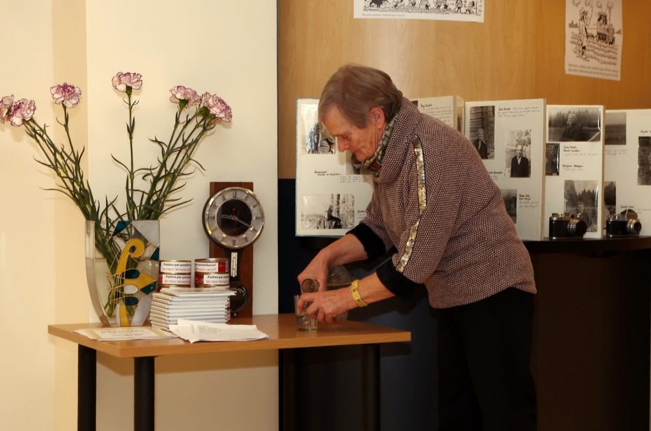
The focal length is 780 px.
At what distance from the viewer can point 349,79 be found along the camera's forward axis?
2148mm

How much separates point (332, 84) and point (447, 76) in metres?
1.00

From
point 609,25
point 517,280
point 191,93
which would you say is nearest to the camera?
point 517,280

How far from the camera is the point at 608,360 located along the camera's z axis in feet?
9.34

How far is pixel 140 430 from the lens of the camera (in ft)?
6.52

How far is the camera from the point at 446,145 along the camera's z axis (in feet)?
6.81

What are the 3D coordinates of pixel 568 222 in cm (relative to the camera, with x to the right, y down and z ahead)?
(83, 3, 267)

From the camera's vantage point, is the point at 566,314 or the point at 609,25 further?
the point at 609,25

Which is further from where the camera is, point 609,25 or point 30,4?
point 609,25

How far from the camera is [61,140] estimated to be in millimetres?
2770

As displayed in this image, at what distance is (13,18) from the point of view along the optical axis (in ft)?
9.11

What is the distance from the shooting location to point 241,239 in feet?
8.75

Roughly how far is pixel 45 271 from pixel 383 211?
4.31 feet

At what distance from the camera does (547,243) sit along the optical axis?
2510mm

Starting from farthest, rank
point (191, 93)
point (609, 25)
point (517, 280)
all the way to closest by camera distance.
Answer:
point (609, 25) > point (191, 93) > point (517, 280)

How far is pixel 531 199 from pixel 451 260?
651mm

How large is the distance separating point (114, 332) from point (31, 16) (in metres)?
1.31

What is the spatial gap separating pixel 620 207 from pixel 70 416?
7.20 feet

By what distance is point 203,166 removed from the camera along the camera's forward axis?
273 centimetres

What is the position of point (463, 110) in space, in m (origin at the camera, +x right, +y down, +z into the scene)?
(0.49, -0.37, 2.78)

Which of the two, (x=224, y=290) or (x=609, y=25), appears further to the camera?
(x=609, y=25)

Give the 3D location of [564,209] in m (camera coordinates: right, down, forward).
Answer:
(0.85, -0.02, 2.78)

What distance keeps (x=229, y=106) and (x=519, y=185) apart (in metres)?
1.03
